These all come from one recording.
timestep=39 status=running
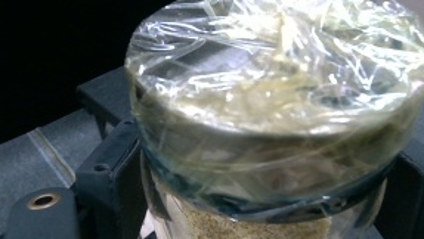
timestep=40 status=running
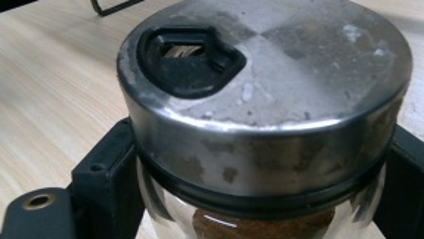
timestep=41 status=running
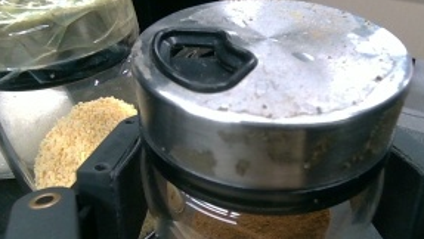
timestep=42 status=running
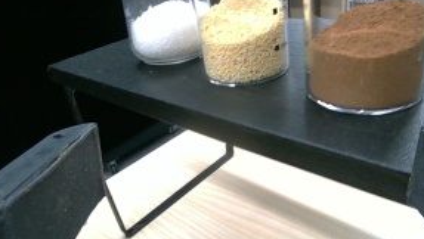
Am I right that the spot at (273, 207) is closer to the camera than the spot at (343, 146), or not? no
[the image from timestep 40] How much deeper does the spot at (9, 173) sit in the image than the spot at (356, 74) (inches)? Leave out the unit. 5.9
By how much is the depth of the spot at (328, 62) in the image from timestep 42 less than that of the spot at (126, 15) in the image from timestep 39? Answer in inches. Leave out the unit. 36.9
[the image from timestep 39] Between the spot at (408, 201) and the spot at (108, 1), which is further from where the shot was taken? spot at (108, 1)
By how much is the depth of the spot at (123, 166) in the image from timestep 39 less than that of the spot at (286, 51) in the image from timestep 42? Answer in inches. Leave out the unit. 5.0
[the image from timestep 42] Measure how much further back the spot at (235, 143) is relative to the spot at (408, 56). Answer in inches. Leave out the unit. 1.4
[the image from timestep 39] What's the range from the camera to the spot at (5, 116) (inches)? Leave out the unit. 40.7
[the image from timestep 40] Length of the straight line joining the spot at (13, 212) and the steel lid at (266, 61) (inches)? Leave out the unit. 2.1
